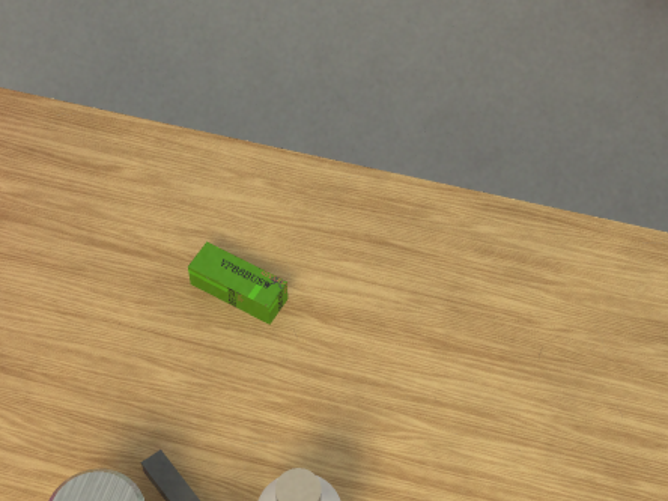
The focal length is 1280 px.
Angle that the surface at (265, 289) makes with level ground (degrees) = 0 degrees
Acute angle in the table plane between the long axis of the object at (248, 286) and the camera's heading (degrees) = 60 degrees
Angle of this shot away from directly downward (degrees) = 34 degrees
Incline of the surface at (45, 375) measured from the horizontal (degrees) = 0 degrees
